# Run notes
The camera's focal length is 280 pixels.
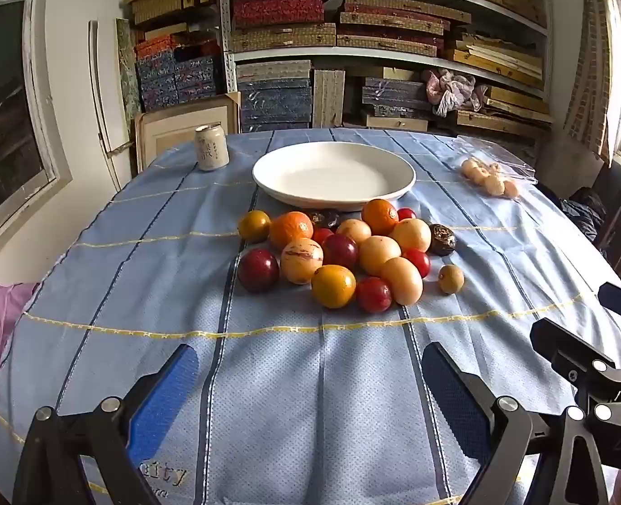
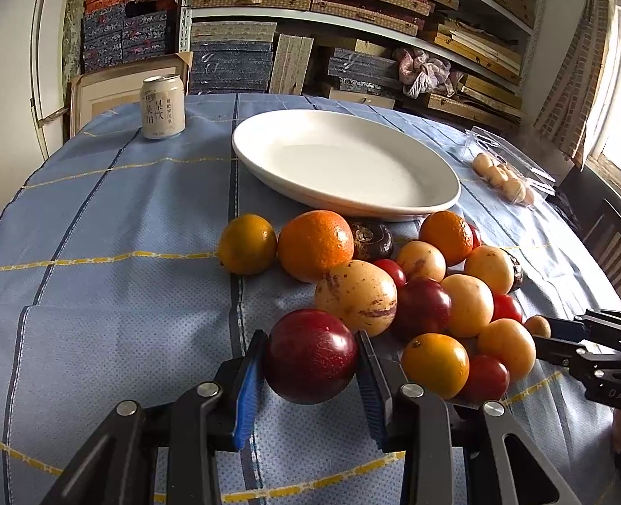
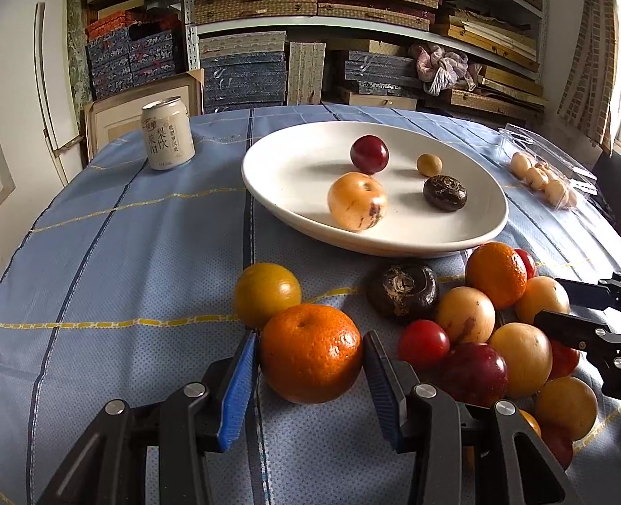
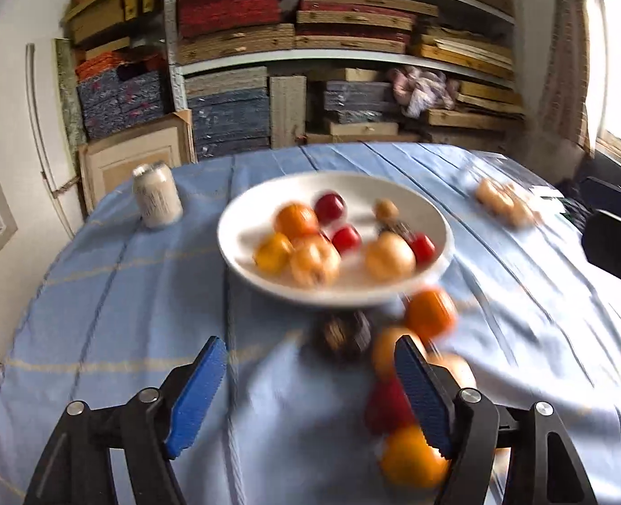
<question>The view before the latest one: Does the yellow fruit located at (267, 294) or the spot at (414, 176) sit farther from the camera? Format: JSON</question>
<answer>{"answer": "spot at (414, 176)"}</answer>
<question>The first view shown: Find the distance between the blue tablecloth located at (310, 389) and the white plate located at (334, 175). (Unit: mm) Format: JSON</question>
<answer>{"answer_mm": 369}</answer>
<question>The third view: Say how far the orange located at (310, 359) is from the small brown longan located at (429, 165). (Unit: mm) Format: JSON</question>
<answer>{"answer_mm": 262}</answer>
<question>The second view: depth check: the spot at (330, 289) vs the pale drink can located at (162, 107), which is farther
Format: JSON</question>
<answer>{"answer": "pale drink can located at (162, 107)"}</answer>
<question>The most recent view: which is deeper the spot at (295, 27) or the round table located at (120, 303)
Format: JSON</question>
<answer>{"answer": "spot at (295, 27)"}</answer>
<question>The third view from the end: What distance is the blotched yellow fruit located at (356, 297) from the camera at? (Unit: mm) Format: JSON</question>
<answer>{"answer_mm": 135}</answer>
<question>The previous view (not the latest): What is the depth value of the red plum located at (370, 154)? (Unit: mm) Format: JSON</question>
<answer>{"answer_mm": 269}</answer>
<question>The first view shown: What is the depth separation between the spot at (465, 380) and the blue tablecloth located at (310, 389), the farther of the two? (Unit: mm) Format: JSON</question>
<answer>{"answer_mm": 112}</answer>
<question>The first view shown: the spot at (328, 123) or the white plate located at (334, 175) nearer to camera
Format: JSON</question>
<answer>{"answer": "white plate located at (334, 175)"}</answer>
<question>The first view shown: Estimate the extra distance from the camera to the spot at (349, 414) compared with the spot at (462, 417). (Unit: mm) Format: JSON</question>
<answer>{"answer_mm": 101}</answer>
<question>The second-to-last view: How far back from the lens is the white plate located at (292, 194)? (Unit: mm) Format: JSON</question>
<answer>{"answer_mm": 251}</answer>
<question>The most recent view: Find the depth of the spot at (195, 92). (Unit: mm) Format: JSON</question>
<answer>{"answer_mm": 1099}</answer>
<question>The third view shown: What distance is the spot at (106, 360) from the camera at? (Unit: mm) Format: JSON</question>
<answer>{"answer_mm": 131}</answer>
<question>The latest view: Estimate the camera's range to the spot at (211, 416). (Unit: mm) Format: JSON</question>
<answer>{"answer_mm": 167}</answer>
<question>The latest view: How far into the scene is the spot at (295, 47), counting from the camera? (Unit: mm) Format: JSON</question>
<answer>{"answer_mm": 1023}</answer>
